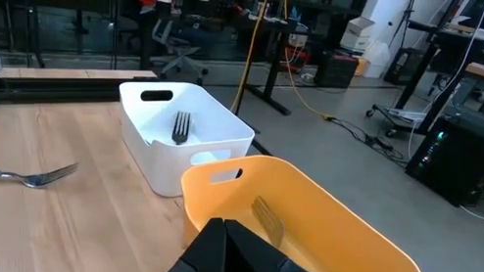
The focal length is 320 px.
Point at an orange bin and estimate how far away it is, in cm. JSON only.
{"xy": [299, 225], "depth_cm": 36.0}
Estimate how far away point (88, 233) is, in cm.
33.5
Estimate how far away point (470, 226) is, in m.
2.07
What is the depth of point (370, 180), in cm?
235.7
